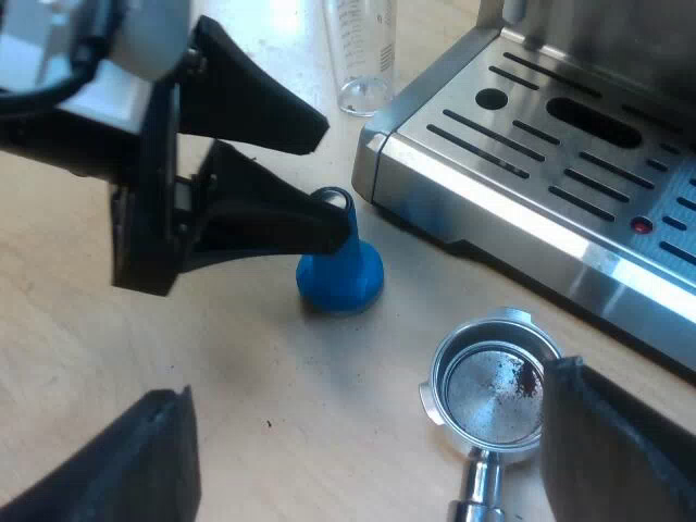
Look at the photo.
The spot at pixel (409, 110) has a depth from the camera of 390 millimetres.
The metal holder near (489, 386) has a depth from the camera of 298 millimetres.
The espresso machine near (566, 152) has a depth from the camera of 363 millimetres.
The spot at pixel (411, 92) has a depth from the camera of 402 millimetres.
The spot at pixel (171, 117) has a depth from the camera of 248 millimetres.
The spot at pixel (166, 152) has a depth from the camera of 241 millimetres.
